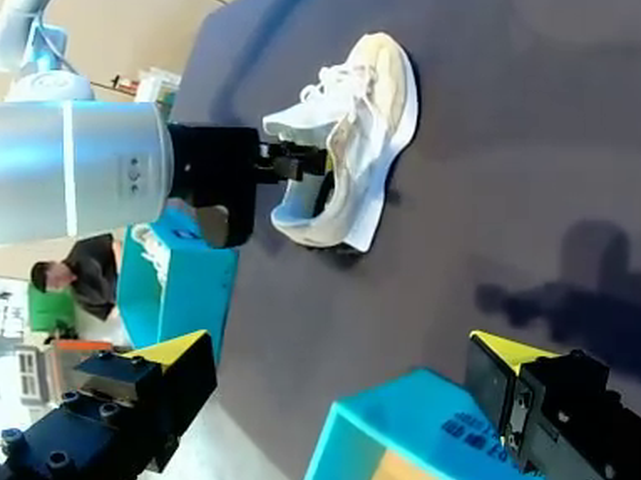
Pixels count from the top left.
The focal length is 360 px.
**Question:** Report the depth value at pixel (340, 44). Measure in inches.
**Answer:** 20.2 inches

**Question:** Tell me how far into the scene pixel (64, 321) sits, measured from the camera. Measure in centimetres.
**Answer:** 450.0 centimetres

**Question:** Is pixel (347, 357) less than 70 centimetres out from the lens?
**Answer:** yes

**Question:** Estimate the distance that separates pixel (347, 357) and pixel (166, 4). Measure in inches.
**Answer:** 91.4 inches

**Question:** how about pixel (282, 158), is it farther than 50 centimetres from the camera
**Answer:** no

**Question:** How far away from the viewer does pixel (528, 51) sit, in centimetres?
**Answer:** 30.0 centimetres

